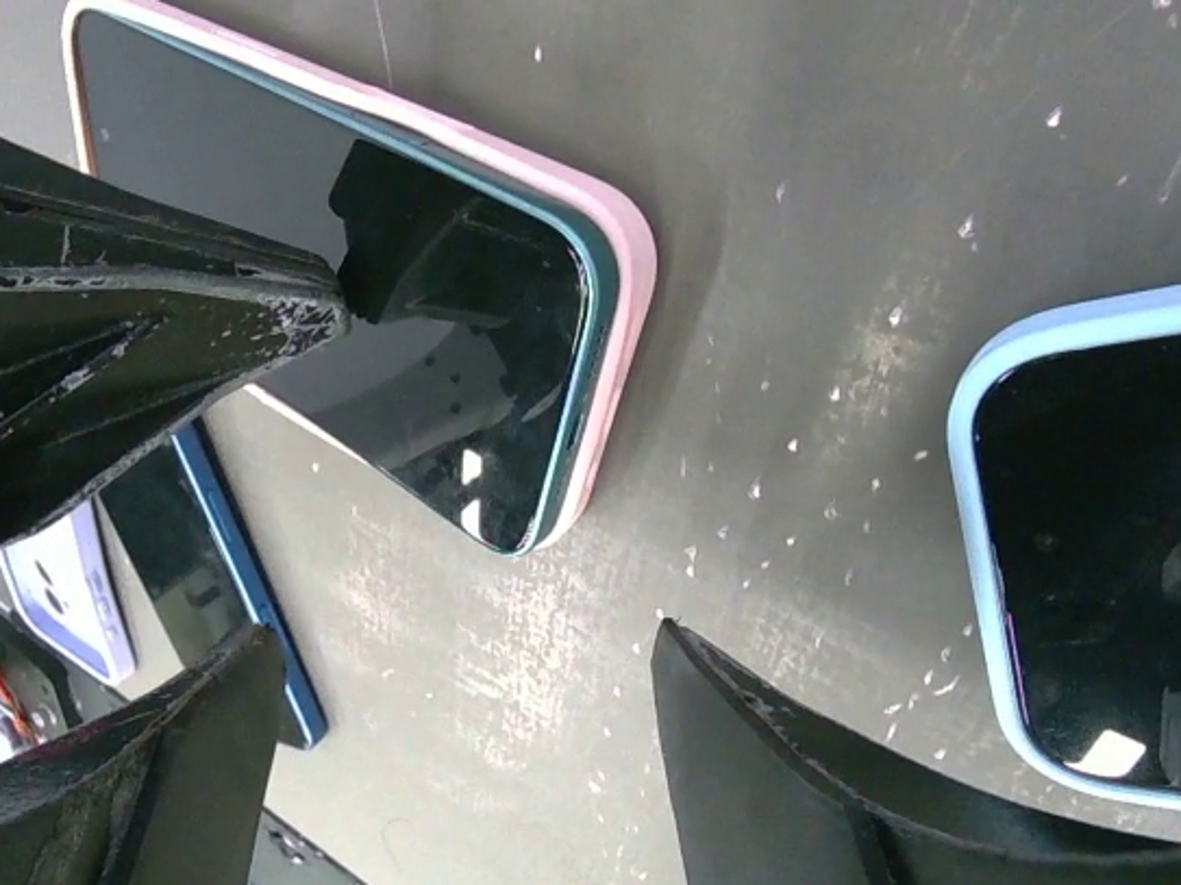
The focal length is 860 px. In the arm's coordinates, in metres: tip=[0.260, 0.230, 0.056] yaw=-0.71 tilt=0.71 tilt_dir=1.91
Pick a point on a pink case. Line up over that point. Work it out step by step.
Pink case: at (620, 325)
Going straight down, the gripper lands at: (598, 535)
Offset right in the picture ~ 0.007 m
Offset up in the picture ~ 0.051 m
Picture right, in the arm's axes = (cos(yaw), sin(yaw)) = (cos(-0.71), sin(-0.71)) = (0.758, -0.652)
Picture up, in the arm's axes = (-sin(yaw), cos(yaw)) = (0.652, 0.758)
Move = offset right * picture right + offset up * picture up = 0.007 * (0.758, -0.652) + 0.051 * (0.652, 0.758) = (0.039, 0.034) m
Goal = tip + move = (0.260, 0.230) + (0.039, 0.034) = (0.299, 0.264) m
Distance to move = sqrt(0.039**2 + 0.034**2) = 0.052 m
Lined up before moving (within 0.02 m)? 0.052 >= 0.02, so no
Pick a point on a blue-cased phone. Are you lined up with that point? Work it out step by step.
Blue-cased phone: at (1101, 564)
Going straight down, the gripper lands at: (598, 535)
Offset right in the picture ~ 0.082 m
Offset up in the picture ~ 0.034 m (measured parallel to the ground, though from here the point appears below the landing spot)
Picture right, in the arm's axes = (cos(yaw), sin(yaw)) = (cos(-0.71), sin(-0.71)) = (0.758, -0.652)
Picture up, in the arm's axes = (-sin(yaw), cos(yaw)) = (0.652, 0.758)
Move = offset right * picture right + offset up * picture up = 0.082 * (0.758, -0.652) + 0.034 * (0.652, 0.758) = (0.084, -0.028) m
Goal = tip + move = (0.260, 0.230) + (0.084, -0.028) = (0.344, 0.202) m
Distance to move = sqrt(0.084**2 + (-0.028)**2) = 0.089 m
Lined up (within 0.02 m)? 0.089 >= 0.02, so no
